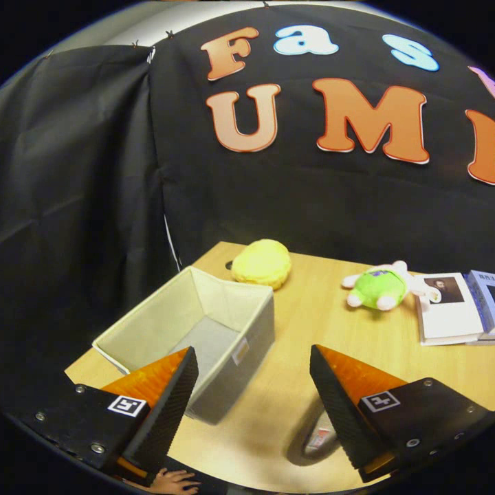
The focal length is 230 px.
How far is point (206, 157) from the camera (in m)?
0.833
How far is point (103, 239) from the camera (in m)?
0.783
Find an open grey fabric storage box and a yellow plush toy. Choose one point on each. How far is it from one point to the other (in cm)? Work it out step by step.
Open grey fabric storage box: pixel (191, 324), depth ≈ 46.5 cm
Yellow plush toy: pixel (260, 263), depth ≈ 55.9 cm
Gap across the image ≈ 21.7 cm
Depth gap = 55.9 - 46.5 = 9.4 cm
Distance = √(gap across the image² + depth gap²) = √(21.7² + 9.4²) = 23.6 cm
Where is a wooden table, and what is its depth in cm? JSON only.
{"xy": [301, 336], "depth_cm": 45.6}
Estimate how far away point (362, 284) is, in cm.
48.1
